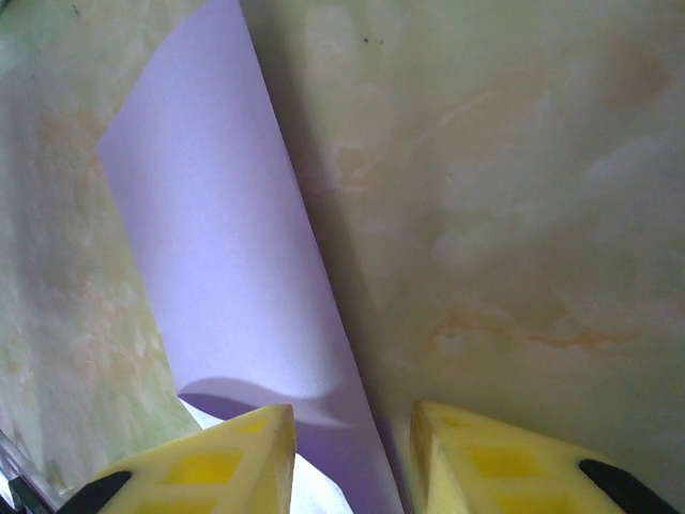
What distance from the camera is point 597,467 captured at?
0.061 meters

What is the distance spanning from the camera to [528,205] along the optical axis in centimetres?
6.9

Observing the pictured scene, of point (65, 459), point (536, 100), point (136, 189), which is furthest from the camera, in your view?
point (65, 459)

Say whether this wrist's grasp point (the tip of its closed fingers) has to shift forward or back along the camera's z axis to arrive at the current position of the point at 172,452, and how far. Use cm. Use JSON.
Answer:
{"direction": "back", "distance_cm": 2.3}

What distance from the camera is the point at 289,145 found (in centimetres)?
9.7

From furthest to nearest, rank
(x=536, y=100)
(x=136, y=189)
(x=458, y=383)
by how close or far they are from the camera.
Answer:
(x=136, y=189)
(x=458, y=383)
(x=536, y=100)

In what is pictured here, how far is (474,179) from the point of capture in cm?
7.3

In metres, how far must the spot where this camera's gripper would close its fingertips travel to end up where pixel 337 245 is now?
0.039

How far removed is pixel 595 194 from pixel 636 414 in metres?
0.036

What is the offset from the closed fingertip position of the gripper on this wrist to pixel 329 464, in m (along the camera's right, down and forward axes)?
(-0.006, 0.019, 0.019)

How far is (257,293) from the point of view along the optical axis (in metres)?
0.111

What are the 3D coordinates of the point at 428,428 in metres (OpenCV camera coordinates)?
(0.015, 0.032, 0.077)

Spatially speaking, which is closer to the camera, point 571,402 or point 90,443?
point 571,402

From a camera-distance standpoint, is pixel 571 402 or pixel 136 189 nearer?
pixel 571 402

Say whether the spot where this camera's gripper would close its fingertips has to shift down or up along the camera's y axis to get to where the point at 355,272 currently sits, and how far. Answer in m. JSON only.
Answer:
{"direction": "up", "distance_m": 0.033}

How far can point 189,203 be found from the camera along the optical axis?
0.120 m

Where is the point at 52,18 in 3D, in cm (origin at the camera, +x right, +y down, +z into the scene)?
(-10.8, -8.8, 15.2)

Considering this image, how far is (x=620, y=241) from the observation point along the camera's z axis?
0.204 feet

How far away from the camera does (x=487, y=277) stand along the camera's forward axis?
0.076 m

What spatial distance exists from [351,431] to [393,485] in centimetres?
1.7

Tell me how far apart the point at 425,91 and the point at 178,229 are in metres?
0.087

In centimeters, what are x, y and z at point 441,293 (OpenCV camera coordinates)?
(1.9, 0.7, 8.3)

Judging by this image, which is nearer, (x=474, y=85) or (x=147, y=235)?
(x=474, y=85)

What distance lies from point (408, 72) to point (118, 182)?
115 millimetres

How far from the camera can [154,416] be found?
182mm

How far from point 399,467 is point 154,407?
12.5 cm

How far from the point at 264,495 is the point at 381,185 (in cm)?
5.9
